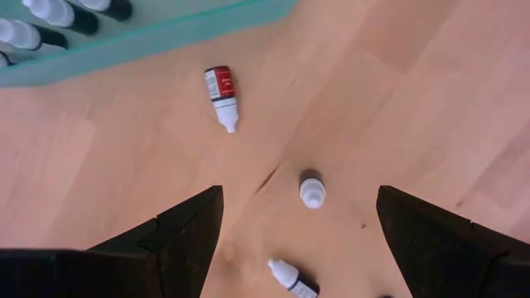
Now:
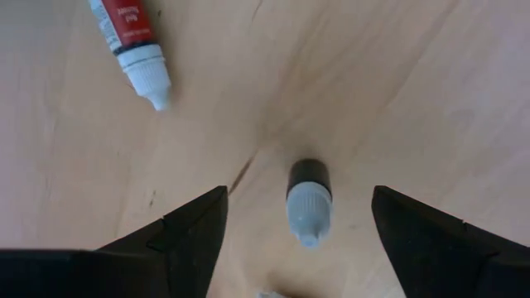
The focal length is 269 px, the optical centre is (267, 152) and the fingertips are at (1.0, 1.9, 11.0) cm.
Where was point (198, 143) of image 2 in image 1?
[245, 155]
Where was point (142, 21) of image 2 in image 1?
[231, 85]
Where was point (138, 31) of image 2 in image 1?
[229, 90]
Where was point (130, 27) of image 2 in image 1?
[226, 88]
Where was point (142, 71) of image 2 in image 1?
[225, 111]
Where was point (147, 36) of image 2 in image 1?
[232, 93]
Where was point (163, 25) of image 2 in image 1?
[238, 86]
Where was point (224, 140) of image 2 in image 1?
[262, 154]
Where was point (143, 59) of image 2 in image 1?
[228, 104]
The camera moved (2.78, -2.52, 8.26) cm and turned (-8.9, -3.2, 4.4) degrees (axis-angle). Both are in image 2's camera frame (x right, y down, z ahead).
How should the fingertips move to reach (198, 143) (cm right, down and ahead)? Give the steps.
In image 1: (245, 155)
Lens distortion: small
With the camera's turn undone = (245, 155) rotated by (8.9, 3.2, -4.4) degrees = (259, 114)
Shift in x = 259 - 198 = 61 px
Pixels from centre = 259 - 267 = -8 px
Depth = (focal length * move right - pixels from centre * move ahead) / shift = (269 * 2.78 - (-8) * 8.26) / 61 = (747.82 - (-66.08)) / 61 = 813.9 / 61 = 13.3 cm
Right of the camera = (x - centre x) * depth / focal length = (198 - 267) * 13.3 / 269 = -3.4 cm
Down from the camera = (y - centre y) * depth / focal length = (143 - 152) * 13.3 / 269 = -0.4 cm
Offset = (right, down, depth) - fingertips = (-3.4, -0.4, 13.3) - (1.0, 1.9, 11.0) = (-4.4, -2.3, 2.3) cm
Between the fingers? no
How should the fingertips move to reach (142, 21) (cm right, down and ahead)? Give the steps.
In image 1: (231, 85)
Lens distortion: small
With the camera's turn undone = (231, 85) rotated by (8.9, 3.2, -4.4) degrees = (238, 42)
Shift in x = 238 - 142 = 96 px
Pixels from centre = 238 - 267 = -29 px
Depth = (focal length * move right - pixels from centre * move ahead) / shift = (269 * 2.78 - (-29) * 8.26) / 96 = (747.82 - (-239.54)) / 96 = 987.36 / 96 = 10.3 cm
Right of the camera = (x - centre x) * depth / focal length = (142 - 267) * 10.3 / 269 = -4.8 cm
Down from the camera = (y - centre y) * depth / focal length = (21 - 152) * 10.3 / 269 = -5.0 cm
Offset = (right, down, depth) - fingertips = (-4.8, -5.0, 10.3) - (1.0, 1.9, 11.0) = (-5.8, -6.9, -0.7) cm
Between the fingers? no
